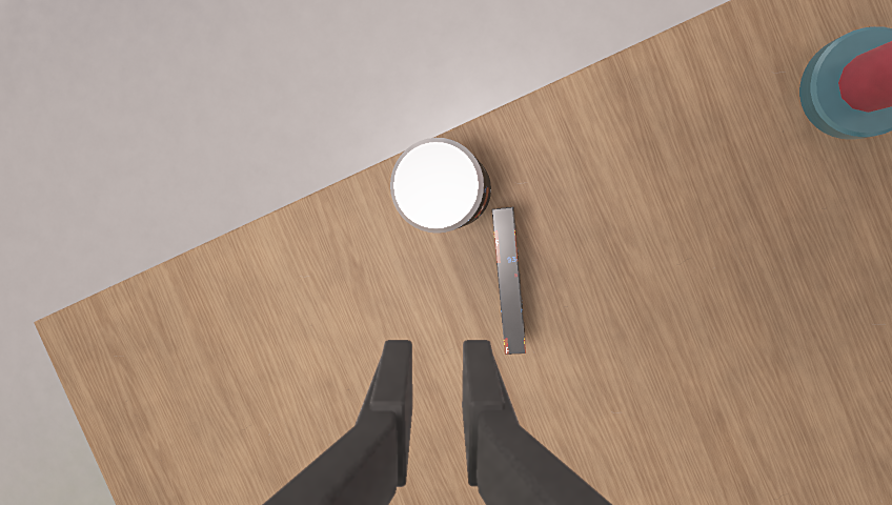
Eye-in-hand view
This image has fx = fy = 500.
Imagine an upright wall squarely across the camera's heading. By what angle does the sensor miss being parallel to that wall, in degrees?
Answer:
80 deg
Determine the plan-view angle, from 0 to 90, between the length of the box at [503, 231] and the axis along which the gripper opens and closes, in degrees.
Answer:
84 deg
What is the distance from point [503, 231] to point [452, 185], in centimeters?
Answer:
7 cm
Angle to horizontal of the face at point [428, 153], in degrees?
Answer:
0 deg
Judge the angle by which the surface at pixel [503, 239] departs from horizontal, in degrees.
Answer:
0 deg
